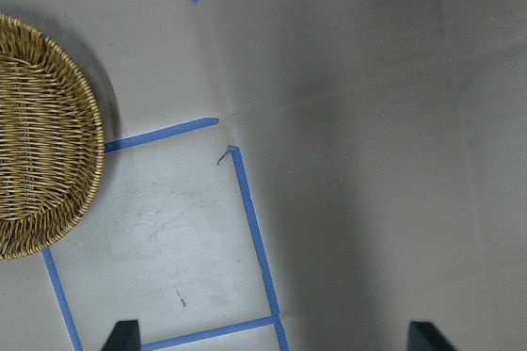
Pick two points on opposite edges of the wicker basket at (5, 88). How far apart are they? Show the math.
Actual size ≈ 23.9 cm
Edge pixels: (14, 18), (14, 258)
Size in pixels = 258 - 18 = 240 px
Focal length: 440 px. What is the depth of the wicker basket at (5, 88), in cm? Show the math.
Depth = focal length · actual size / size in pixels = 440 · 23.9 / 240 = 43.8 cm
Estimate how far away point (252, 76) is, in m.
0.455
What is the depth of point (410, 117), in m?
0.458
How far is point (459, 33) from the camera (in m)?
0.440
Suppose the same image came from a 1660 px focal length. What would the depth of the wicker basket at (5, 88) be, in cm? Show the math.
Depth = focal length · actual size / size in pixels = 1660 · 23.9 / 240 = 165.3 cm
